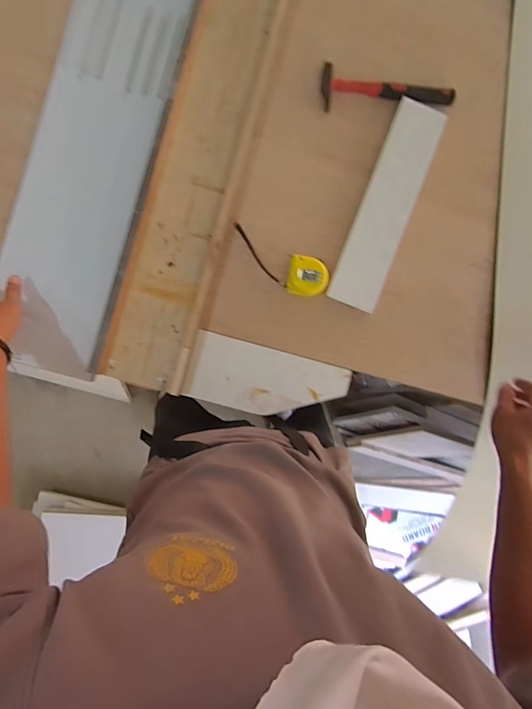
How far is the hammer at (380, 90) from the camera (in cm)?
68.5
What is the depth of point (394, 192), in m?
0.671
